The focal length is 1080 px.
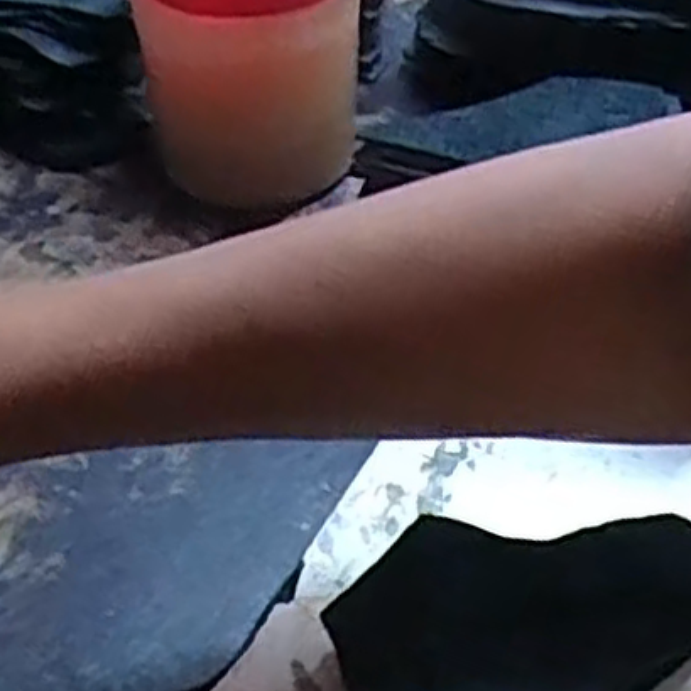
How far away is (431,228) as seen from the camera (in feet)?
0.90

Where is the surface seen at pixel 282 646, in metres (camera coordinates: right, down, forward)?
(-0.020, 0.098, 0.351)

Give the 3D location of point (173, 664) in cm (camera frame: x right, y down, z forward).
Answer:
(-6.0, 11.1, 37.0)

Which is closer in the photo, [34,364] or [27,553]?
[34,364]

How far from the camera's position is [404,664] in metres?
0.31

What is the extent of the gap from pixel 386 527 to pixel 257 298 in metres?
0.14

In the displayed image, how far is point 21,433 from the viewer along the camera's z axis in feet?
0.91

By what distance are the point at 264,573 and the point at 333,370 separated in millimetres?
141

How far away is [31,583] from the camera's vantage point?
39.7 centimetres

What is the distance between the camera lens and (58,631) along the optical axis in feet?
1.25

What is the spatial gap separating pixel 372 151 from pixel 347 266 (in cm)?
18.7

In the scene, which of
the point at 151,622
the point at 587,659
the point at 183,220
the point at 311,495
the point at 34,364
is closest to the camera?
the point at 34,364

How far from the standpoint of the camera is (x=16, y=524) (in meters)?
0.42

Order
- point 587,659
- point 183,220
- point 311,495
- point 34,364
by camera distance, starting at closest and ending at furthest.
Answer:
point 34,364 → point 587,659 → point 311,495 → point 183,220

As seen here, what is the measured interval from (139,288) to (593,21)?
0.36 meters

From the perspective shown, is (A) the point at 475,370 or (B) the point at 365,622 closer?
(A) the point at 475,370

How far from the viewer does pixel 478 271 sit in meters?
0.27

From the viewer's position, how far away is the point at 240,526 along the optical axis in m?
0.42

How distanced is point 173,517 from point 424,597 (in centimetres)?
13.0

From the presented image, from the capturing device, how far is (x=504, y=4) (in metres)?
0.58

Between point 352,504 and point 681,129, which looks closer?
point 681,129

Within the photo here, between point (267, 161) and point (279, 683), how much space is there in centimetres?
30.3

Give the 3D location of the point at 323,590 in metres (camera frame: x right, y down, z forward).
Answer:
(-0.008, 0.083, 0.367)
